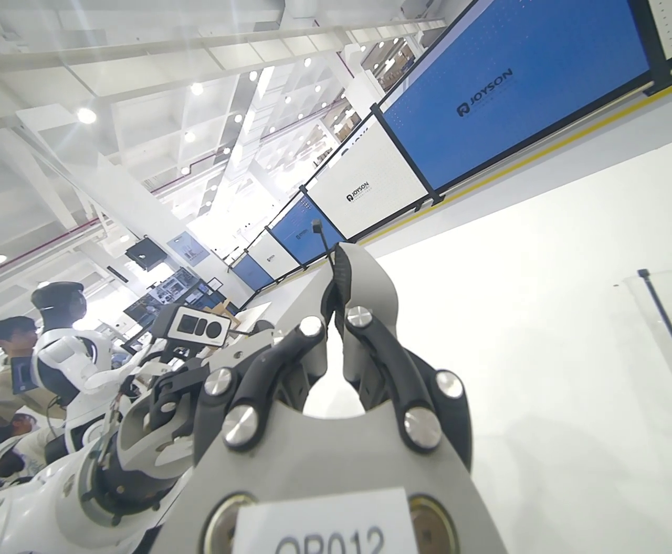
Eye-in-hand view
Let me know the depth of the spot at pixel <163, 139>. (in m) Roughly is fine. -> 3.69 m.
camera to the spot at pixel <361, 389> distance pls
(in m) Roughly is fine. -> 0.09 m, roughly.
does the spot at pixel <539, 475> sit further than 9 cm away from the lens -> Yes
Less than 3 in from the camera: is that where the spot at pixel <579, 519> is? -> No
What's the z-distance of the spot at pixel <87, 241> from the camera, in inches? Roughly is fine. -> Depth: 152 in.
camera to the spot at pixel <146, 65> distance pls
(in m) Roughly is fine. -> It's 2.63 m away.
